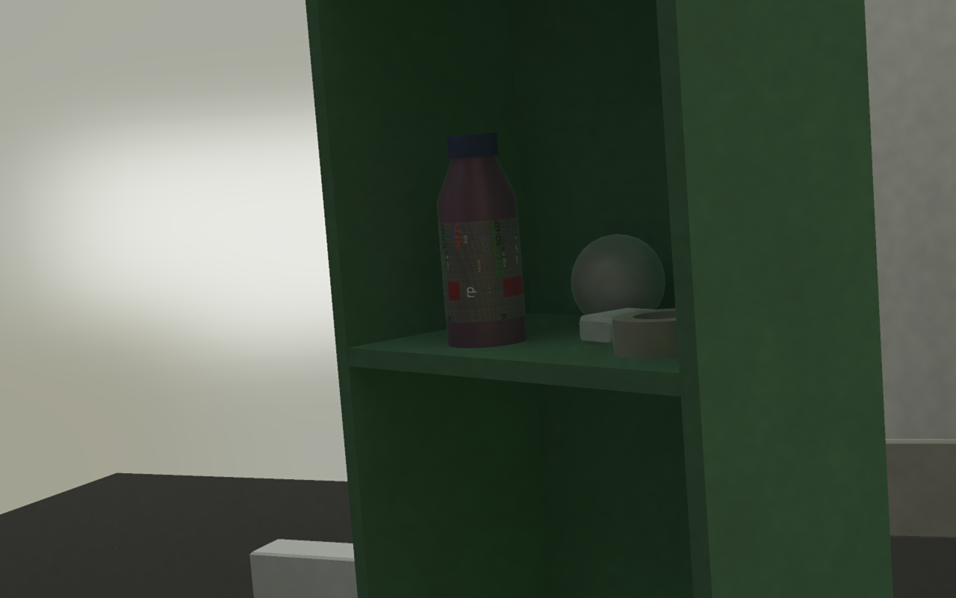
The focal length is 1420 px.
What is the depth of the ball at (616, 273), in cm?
85.2
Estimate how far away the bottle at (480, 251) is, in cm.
82.0
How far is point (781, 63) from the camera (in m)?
0.712
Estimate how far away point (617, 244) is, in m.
0.839
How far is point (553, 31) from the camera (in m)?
0.928
